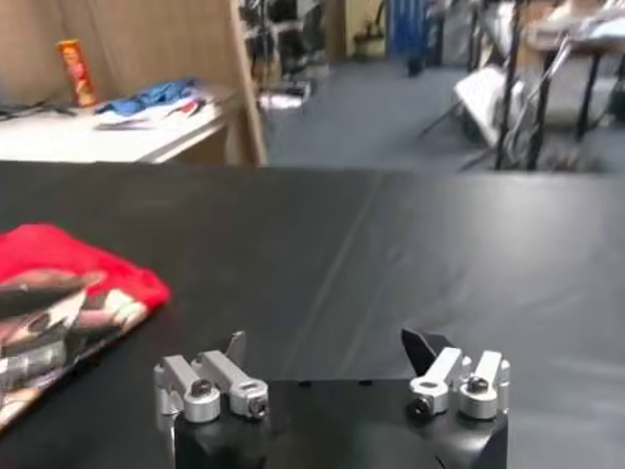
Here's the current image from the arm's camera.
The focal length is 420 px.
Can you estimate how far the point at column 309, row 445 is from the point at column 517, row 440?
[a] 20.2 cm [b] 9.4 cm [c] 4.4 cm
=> [a] 20.2 cm
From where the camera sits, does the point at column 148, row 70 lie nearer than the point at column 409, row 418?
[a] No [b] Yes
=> [a] No
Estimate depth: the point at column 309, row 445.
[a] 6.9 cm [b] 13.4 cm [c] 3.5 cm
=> [b] 13.4 cm
